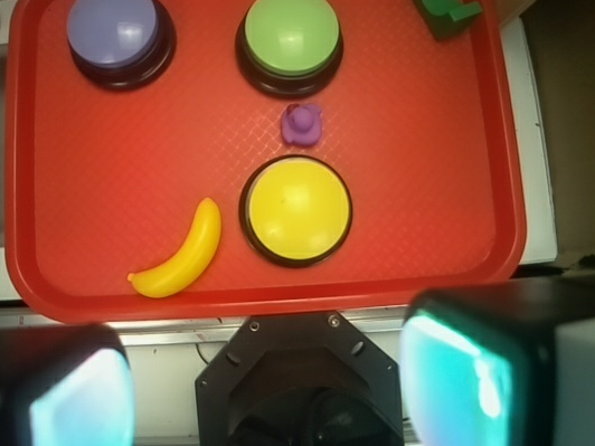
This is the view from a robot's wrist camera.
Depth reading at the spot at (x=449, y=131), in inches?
Somewhere near 12.4 in.
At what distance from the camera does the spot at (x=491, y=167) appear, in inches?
The depth is 12.5 in.
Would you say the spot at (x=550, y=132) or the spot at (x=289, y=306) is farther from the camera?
The spot at (x=550, y=132) is the farther one.
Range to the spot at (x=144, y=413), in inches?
The depth is 10.9 in.
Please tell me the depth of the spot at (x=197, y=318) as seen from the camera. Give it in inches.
It's about 10.8 in away.
